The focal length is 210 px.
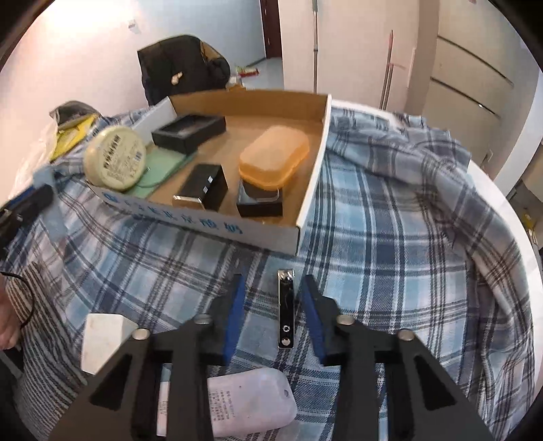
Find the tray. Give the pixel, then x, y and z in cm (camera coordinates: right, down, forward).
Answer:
(305,210), at (2.0, -0.9, 11.7)

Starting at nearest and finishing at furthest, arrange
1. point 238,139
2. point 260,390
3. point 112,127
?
1. point 260,390
2. point 112,127
3. point 238,139

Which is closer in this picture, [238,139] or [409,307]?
[409,307]

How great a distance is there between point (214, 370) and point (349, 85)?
5.365 feet

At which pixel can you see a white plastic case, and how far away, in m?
(251, 404), 0.080 m

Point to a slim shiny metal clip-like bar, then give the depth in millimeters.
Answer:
(286, 309), 123 millimeters

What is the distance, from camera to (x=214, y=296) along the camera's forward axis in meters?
0.13

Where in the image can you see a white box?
(102,339)

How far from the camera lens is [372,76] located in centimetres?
102.5

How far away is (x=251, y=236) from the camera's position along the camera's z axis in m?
0.14

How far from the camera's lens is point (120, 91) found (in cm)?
115.3

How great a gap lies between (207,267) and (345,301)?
3.91 inches

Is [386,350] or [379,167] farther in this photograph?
[379,167]

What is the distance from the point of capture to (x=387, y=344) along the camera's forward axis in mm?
64

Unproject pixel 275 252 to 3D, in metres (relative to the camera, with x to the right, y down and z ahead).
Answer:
(0.004, 0.019, 0.148)

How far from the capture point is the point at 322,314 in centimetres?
8.7

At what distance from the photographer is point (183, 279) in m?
0.14

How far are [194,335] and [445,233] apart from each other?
0.20 metres

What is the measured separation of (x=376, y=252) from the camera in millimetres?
142

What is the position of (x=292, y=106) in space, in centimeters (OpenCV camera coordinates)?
(2.6, -14.7, 22.4)

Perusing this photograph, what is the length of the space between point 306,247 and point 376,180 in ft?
0.34
